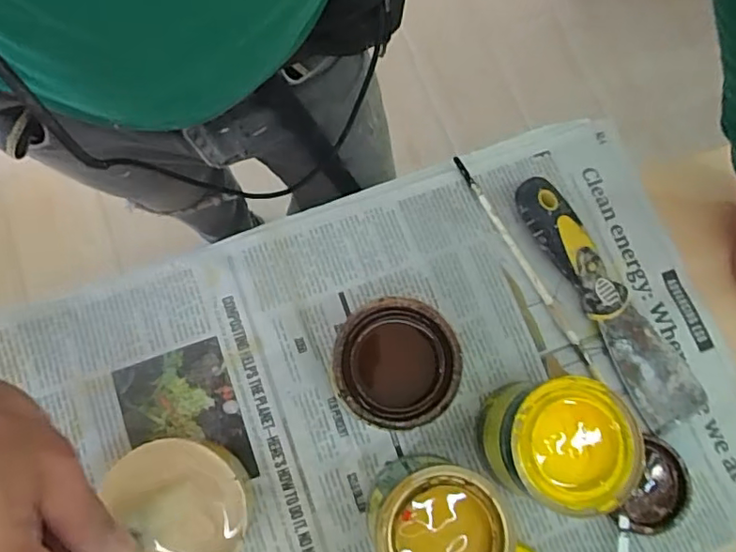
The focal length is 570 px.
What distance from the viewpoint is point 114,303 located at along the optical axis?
38.2cm

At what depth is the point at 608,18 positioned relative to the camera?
1.48 metres

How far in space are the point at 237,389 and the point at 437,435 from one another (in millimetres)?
137

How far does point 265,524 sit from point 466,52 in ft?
4.39

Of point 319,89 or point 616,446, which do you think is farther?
point 319,89

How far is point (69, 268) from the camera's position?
119.2 centimetres

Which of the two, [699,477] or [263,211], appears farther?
[263,211]

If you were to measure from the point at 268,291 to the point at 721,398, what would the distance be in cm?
31.8

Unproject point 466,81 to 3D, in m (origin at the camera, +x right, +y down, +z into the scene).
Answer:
(0.247, -0.491, 1.424)

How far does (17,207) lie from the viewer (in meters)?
1.19

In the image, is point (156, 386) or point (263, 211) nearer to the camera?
point (156, 386)

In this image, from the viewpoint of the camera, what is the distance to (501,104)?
141.4cm

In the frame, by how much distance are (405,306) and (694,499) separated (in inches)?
9.26

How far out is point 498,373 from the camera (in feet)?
1.27

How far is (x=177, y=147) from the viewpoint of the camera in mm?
491

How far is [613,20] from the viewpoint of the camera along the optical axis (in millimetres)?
1477

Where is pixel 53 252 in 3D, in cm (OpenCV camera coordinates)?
(-66.7, -5.1, 119.4)

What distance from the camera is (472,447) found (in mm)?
376

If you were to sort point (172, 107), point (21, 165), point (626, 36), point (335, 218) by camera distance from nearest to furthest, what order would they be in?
point (172, 107) → point (335, 218) → point (21, 165) → point (626, 36)

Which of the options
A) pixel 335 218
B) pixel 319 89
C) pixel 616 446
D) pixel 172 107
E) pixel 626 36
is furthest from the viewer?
pixel 626 36

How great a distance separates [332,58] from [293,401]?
326 mm

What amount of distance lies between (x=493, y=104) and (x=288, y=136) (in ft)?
3.29

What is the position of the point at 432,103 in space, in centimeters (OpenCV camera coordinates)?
(15.7, -42.1, 138.0)
